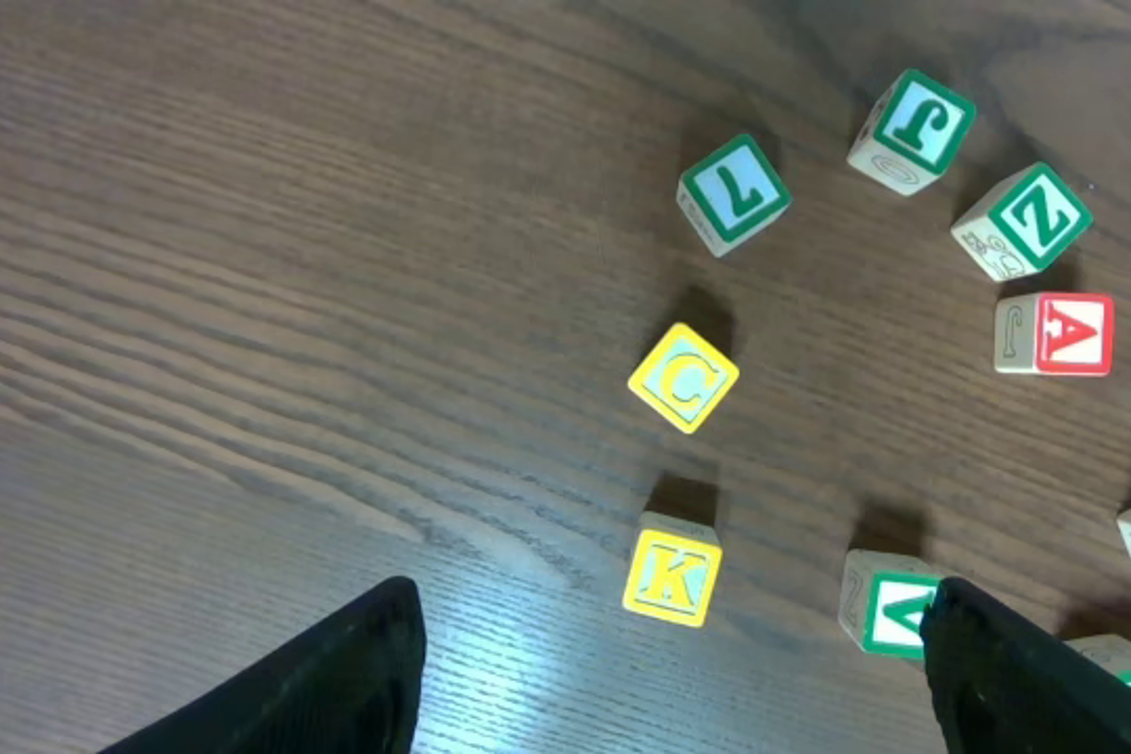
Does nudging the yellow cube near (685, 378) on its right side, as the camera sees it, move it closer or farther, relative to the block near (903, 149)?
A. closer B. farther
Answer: B
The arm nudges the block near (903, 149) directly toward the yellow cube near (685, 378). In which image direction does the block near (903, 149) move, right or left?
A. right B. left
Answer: B
